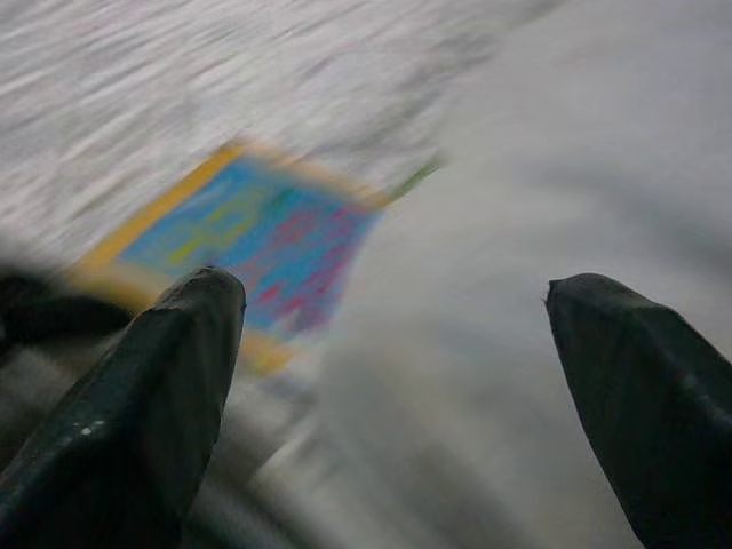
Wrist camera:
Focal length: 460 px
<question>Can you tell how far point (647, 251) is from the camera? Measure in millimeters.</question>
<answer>135</answer>
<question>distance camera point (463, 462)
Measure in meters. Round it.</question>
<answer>0.15</answer>
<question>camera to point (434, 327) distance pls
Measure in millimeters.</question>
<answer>162</answer>
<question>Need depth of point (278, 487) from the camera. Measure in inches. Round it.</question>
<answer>8</answer>
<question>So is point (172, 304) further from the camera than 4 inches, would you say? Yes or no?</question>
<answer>no</answer>
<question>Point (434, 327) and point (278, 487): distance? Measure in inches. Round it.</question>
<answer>5</answer>
